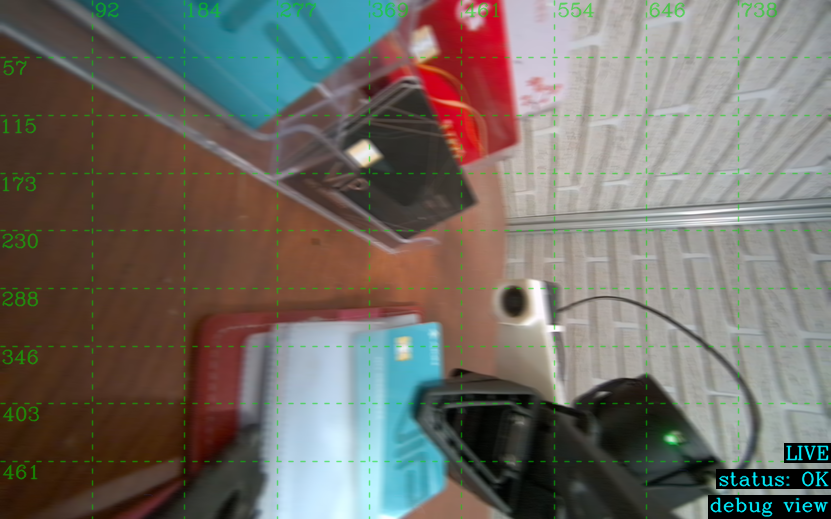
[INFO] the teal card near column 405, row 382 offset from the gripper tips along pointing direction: 0.05 meters
